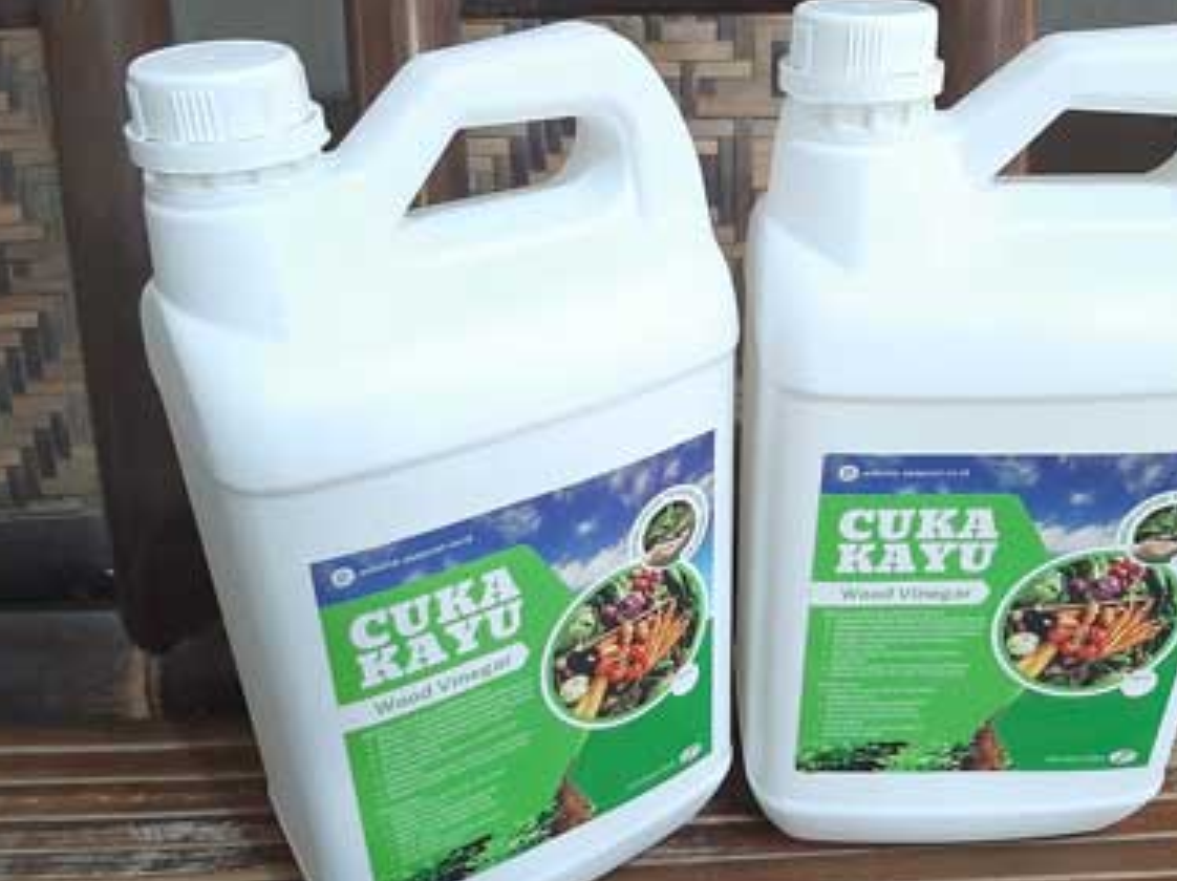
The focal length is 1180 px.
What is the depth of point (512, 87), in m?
0.350
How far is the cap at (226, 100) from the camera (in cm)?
31.7
